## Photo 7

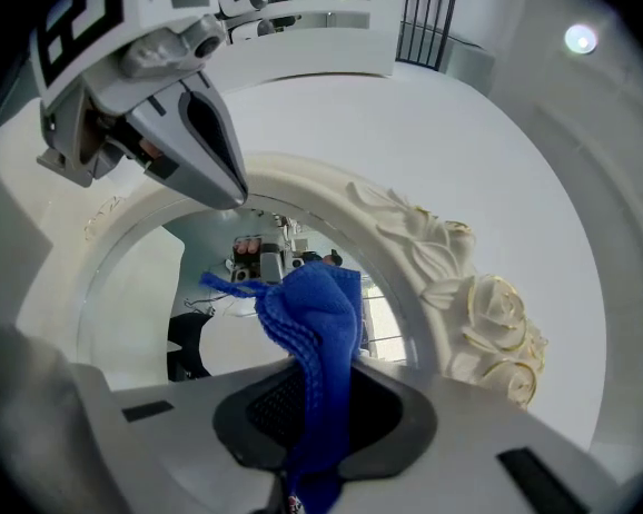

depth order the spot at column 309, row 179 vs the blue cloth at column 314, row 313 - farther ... the spot at column 309, row 179
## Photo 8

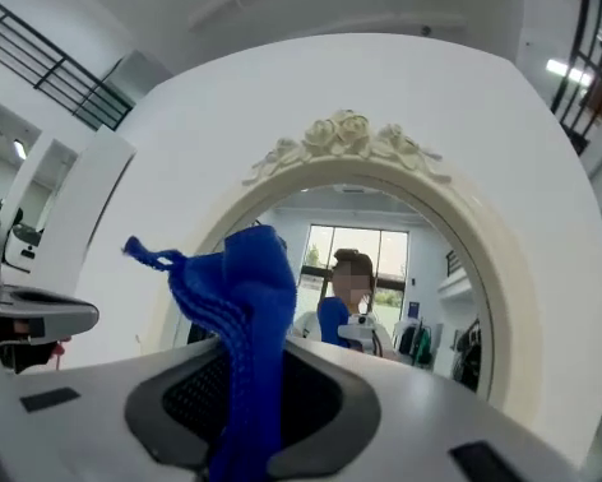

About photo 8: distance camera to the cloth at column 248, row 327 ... 8.3 centimetres
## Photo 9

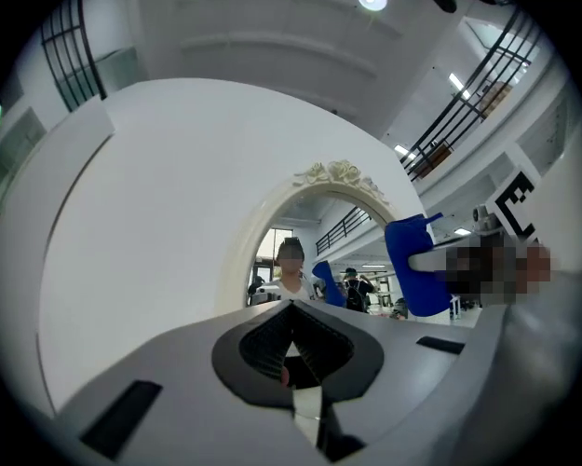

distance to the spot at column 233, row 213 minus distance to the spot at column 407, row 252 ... 10.9 centimetres
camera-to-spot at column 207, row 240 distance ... 23.6 centimetres
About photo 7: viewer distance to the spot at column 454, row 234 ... 9.3 centimetres
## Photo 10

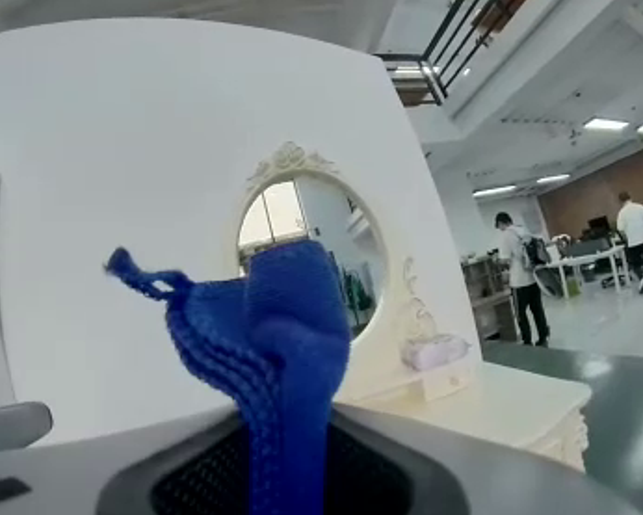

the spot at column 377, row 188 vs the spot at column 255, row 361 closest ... the spot at column 255, row 361
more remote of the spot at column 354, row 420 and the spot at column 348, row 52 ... the spot at column 348, row 52
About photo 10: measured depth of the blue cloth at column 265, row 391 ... 8.2 centimetres
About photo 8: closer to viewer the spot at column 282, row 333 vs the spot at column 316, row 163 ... the spot at column 282, row 333
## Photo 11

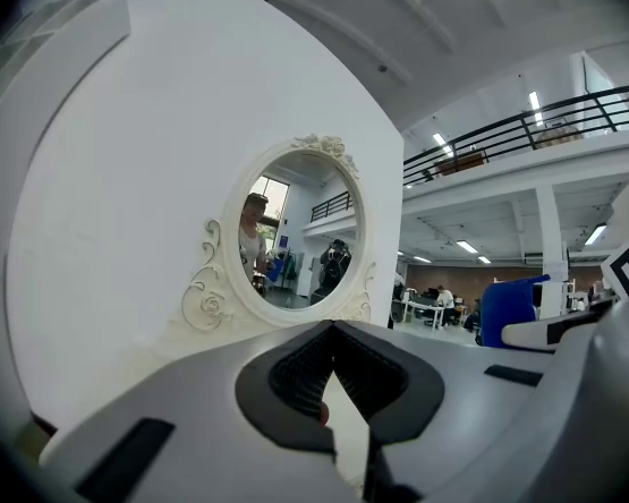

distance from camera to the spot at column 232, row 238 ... 45.1 centimetres
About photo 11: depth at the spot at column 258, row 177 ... 48.1 centimetres
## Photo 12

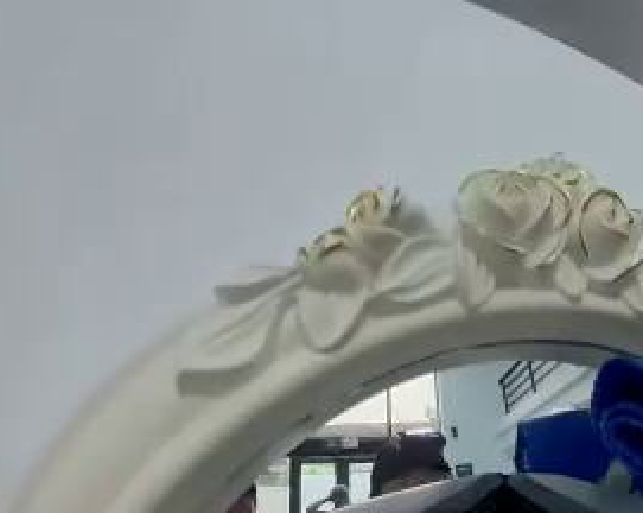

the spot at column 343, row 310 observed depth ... 13.1 centimetres
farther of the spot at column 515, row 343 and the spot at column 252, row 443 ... the spot at column 515, row 343
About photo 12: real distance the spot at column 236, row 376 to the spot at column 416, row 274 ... 7.3 centimetres
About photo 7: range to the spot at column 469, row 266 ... 8.9 centimetres
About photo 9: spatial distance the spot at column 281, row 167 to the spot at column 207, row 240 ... 25.5 centimetres
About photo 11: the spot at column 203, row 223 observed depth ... 41.9 centimetres
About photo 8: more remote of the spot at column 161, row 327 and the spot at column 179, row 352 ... the spot at column 161, row 327
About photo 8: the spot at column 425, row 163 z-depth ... 21.7 centimetres
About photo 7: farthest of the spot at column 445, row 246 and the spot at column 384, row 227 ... the spot at column 384, row 227
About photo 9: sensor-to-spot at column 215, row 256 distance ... 23.0 centimetres
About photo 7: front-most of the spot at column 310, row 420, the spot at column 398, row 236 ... the spot at column 310, row 420
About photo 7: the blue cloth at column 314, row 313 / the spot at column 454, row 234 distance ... 10.4 centimetres
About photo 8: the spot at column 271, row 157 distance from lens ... 29.4 centimetres
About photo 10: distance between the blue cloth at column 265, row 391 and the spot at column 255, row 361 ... 1.0 centimetres
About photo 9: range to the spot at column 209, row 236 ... 24.1 centimetres
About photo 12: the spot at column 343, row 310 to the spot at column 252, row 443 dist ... 5.5 centimetres
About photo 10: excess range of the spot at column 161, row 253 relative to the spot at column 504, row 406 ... 19.6 centimetres
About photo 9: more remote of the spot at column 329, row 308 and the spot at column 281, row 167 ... the spot at column 281, row 167
